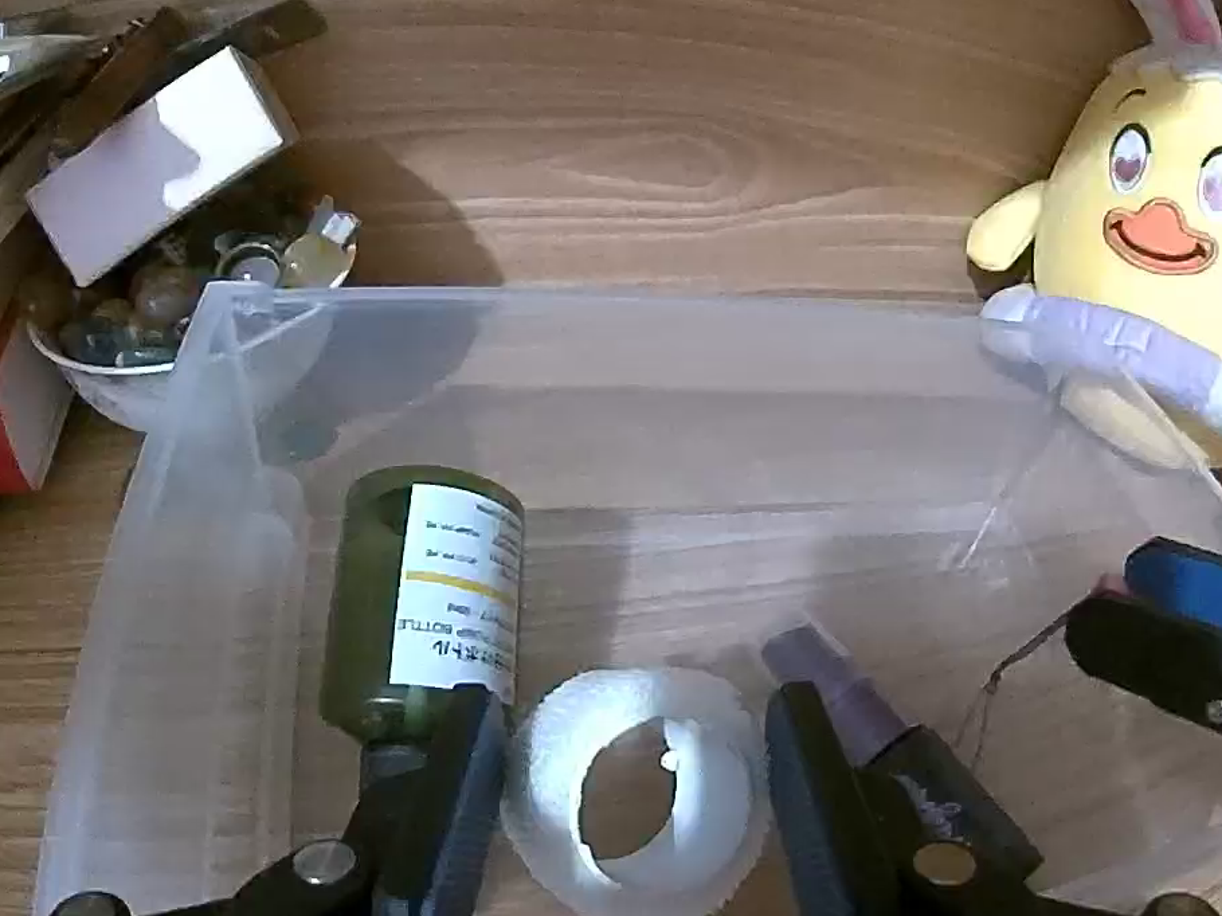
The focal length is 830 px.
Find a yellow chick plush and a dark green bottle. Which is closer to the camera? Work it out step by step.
Yellow chick plush: at (1194, 227), depth ≈ 24.0 cm
Dark green bottle: at (426, 572), depth ≈ 15.4 cm
Comparison: 15.4 < 24.0
Answer: dark green bottle
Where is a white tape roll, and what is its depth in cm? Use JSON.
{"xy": [680, 876], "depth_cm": 11.1}
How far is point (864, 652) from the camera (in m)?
0.224
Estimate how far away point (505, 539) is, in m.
0.169
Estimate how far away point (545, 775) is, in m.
0.104
